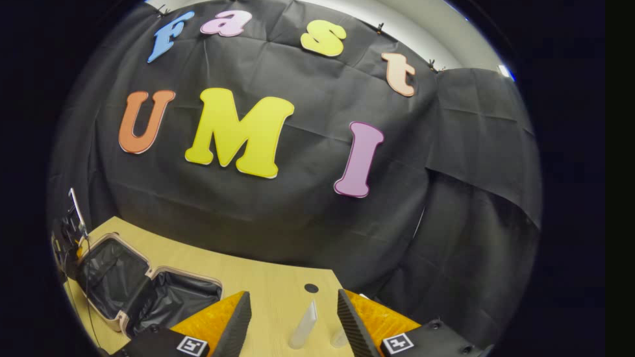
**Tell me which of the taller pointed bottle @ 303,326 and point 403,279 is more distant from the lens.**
point 403,279

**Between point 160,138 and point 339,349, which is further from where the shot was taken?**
point 160,138

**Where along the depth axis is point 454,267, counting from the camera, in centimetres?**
72.7

